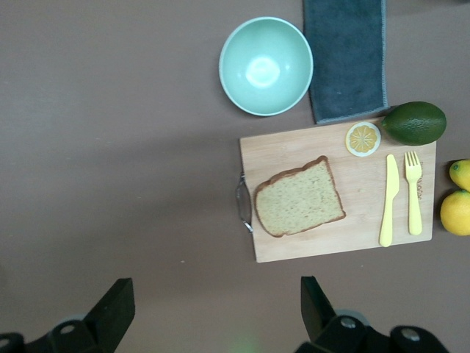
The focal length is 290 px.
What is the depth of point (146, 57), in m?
0.446
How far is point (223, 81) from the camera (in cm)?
40.8
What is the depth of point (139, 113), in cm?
46.8
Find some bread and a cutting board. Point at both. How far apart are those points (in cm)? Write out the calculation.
Bread: at (299, 200), depth ~ 48.4 cm
Cutting board: at (268, 154), depth ~ 47.9 cm
Difference across the image ~ 9.4 cm
Depth difference = 48.4 - 47.9 = 0.5 cm
Straight-line distance = sqrt(difference across the image**2 + depth difference**2) = sqrt(9.4**2 + 0.5**2) = 9.4 cm
